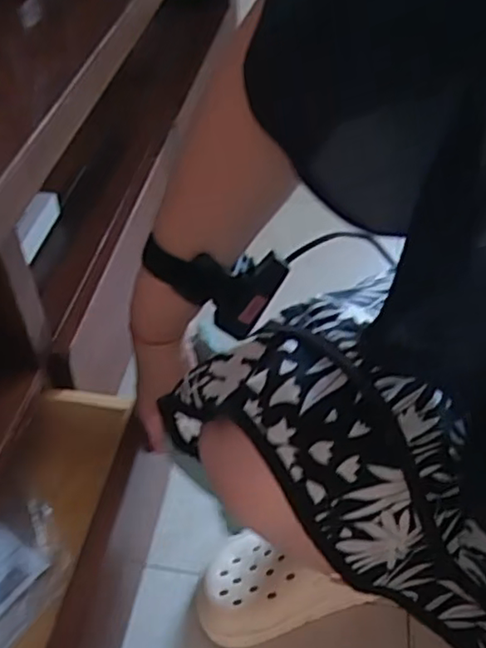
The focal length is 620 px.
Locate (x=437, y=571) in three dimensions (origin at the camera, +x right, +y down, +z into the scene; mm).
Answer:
(120, 158, 384)

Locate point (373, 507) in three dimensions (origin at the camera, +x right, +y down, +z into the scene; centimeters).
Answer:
(6.6, 9.7, 31.6)

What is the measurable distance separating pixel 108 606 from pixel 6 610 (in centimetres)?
10.3

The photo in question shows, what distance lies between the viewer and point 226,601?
0.62m

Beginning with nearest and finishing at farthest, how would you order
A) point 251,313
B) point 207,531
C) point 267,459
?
1. point 267,459
2. point 251,313
3. point 207,531

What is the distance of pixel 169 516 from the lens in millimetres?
724

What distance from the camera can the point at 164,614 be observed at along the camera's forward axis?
66.2 centimetres

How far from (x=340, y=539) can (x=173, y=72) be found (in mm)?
1428

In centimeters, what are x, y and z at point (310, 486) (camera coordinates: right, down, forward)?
(3.2, 8.1, 29.7)

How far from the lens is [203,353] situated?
516 mm

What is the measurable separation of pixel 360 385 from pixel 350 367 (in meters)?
0.01

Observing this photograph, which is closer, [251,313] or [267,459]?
[267,459]

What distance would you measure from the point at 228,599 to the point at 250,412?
40.7 cm

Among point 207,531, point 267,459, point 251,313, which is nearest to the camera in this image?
point 267,459

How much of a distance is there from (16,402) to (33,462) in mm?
78

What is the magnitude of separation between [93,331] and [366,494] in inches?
27.76

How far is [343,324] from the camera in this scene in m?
0.34

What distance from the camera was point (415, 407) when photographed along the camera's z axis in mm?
312

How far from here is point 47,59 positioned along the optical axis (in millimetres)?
946

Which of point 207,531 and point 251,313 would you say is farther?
point 207,531

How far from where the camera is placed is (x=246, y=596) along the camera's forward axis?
2.024ft

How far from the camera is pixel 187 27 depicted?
1471mm
